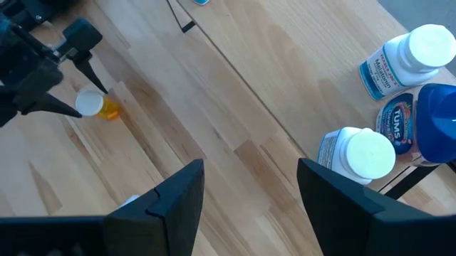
- To keep the blue-capped jar from colliding with the shelf stand white-capped bottles at [360, 153], which sideways direction in the image should it not be moved, left or right? Answer in JSON.
- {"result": "left"}
- If a scanner moves across this frame right to left, which of the blue-capped jar or the shelf stand white-capped bottles at [360, 153] gets scanned earlier? Answer in JSON.
- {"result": "the blue-capped jar"}
